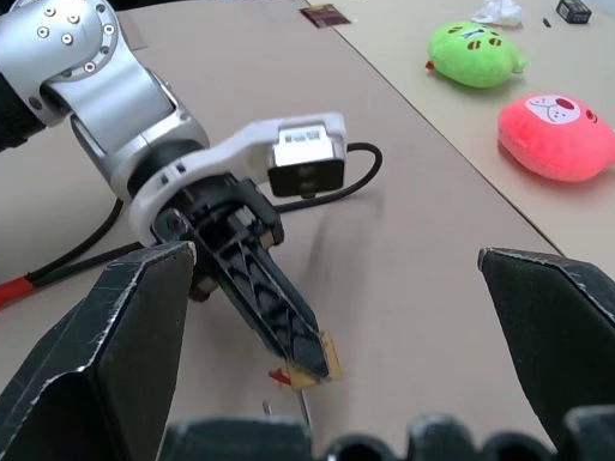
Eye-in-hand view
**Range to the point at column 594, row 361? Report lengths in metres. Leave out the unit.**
0.067

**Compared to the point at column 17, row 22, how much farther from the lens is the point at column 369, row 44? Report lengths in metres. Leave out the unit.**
0.349

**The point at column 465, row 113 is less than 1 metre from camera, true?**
yes

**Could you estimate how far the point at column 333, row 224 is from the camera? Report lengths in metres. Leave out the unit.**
0.346

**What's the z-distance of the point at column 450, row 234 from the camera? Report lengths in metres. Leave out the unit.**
0.346

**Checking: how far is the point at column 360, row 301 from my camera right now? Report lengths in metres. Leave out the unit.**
0.299

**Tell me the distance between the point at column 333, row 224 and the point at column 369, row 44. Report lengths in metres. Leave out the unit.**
0.313

